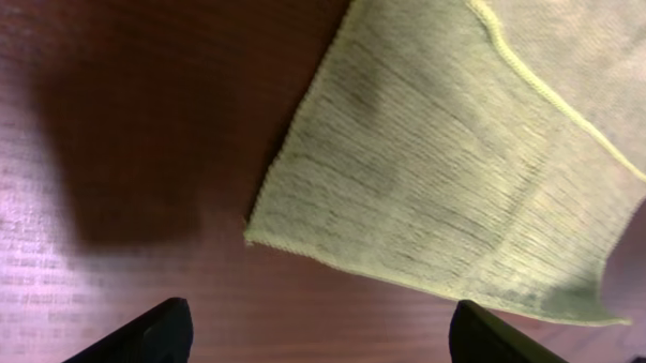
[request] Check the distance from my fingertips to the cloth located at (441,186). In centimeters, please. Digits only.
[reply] 11
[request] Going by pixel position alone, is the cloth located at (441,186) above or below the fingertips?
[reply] above
